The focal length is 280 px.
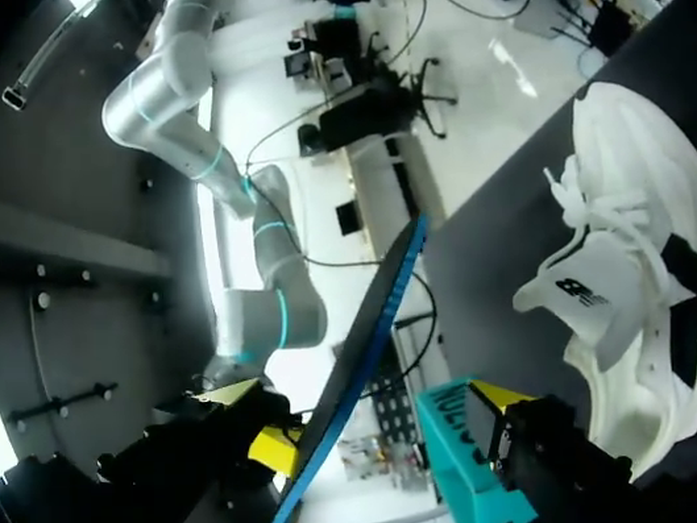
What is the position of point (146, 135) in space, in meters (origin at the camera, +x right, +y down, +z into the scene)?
(-0.336, -0.215, 0.337)

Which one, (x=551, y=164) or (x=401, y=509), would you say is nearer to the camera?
(x=551, y=164)

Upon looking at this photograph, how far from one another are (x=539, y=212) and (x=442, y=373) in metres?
3.149

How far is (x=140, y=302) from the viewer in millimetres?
2429

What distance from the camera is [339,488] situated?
2.830 meters

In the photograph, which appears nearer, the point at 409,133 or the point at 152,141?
the point at 152,141

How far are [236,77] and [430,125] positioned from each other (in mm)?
3687

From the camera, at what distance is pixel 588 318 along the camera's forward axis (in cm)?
7.5

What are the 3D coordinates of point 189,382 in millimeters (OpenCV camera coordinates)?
(-1923, 1388, 2687)

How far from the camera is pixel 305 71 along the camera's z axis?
3431 mm

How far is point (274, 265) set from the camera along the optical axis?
468 mm

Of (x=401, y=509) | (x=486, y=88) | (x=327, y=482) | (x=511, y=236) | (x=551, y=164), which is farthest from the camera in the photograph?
(x=327, y=482)

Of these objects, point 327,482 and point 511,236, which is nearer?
point 511,236

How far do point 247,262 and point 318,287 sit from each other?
934mm

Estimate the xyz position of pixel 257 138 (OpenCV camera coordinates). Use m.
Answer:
(-1.267, -1.702, 3.451)

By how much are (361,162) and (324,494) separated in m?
4.497

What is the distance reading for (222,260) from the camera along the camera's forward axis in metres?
3.240

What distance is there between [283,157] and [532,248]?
3513mm

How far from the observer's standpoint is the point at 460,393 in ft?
1.739

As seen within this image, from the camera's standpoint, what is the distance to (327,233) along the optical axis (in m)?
3.191

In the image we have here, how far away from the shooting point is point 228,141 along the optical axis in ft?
11.423

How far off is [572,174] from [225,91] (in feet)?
16.281

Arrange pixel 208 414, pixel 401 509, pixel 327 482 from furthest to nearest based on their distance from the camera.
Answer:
pixel 327 482 → pixel 401 509 → pixel 208 414
